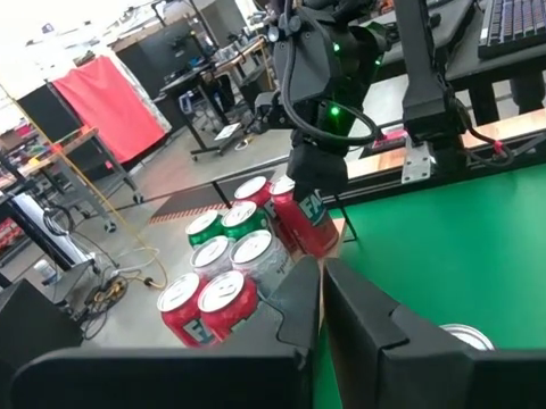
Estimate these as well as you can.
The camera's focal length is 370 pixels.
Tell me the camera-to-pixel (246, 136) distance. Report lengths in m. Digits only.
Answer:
4.43
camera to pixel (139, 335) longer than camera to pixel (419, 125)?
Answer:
Yes
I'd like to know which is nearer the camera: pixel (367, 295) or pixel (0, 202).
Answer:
pixel (367, 295)
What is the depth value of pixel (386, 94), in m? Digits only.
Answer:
3.33
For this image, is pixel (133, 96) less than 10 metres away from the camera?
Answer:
Yes
